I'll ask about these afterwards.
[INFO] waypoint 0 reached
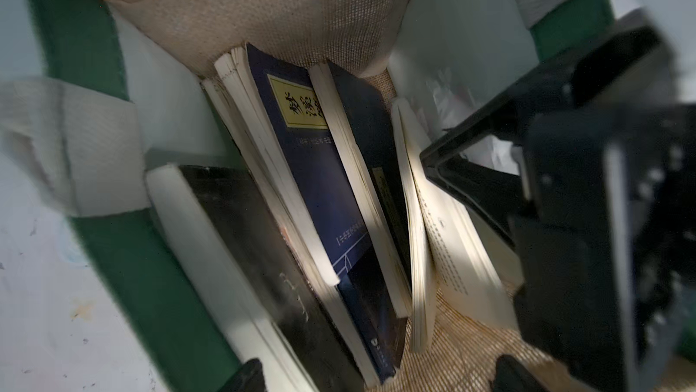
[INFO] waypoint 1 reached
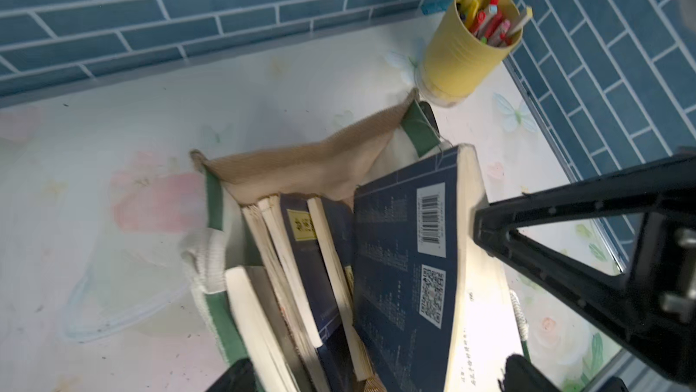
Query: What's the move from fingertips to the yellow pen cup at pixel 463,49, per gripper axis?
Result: I'd say 11.8cm right, 6.3cm up and 39.8cm forward.
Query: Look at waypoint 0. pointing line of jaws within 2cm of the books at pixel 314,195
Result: no
